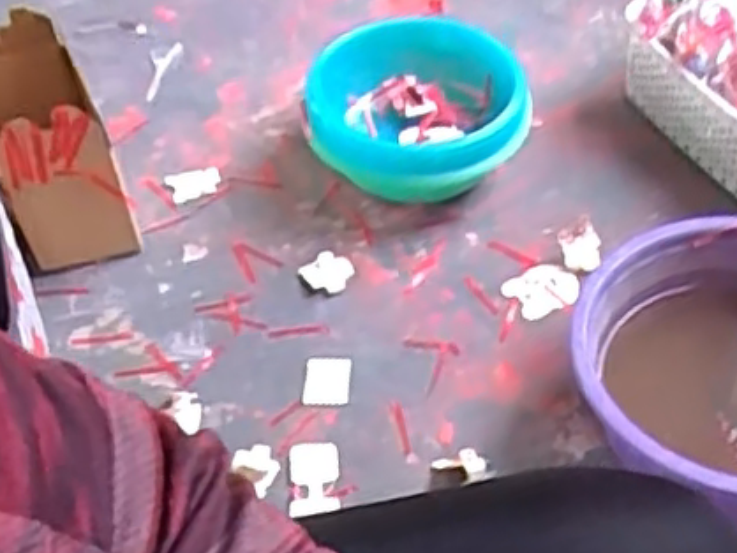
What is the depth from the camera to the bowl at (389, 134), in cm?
107.6
